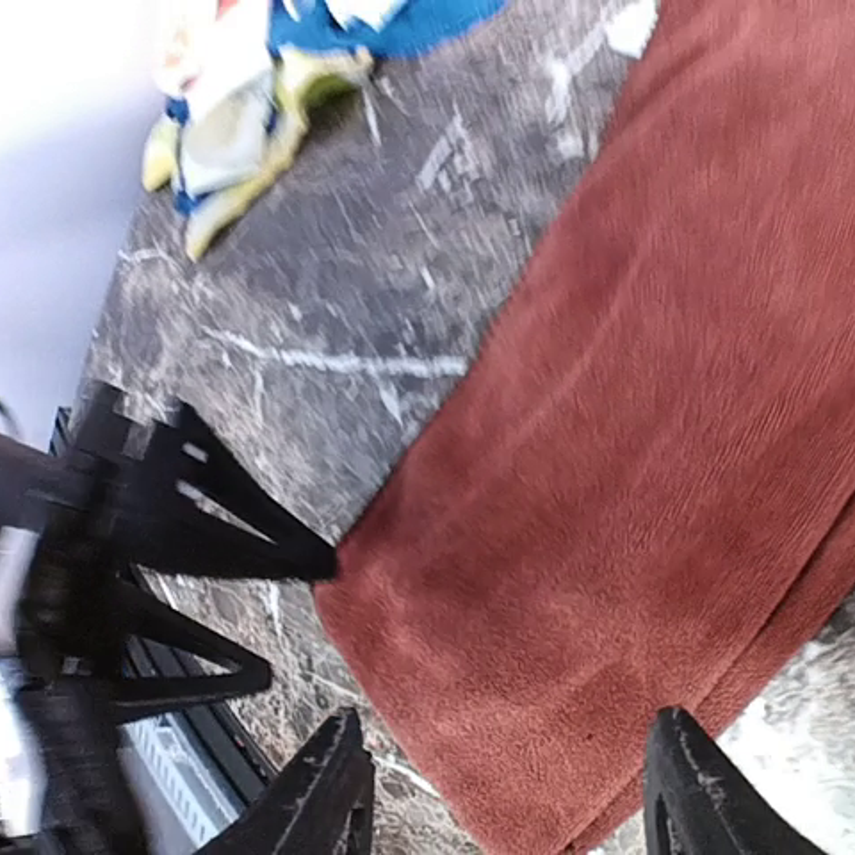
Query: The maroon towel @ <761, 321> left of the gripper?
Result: nope
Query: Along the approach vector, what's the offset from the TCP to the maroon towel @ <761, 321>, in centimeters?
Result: 9.9
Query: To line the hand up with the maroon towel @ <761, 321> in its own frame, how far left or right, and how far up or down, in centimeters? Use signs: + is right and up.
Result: (7.3, 4.4)
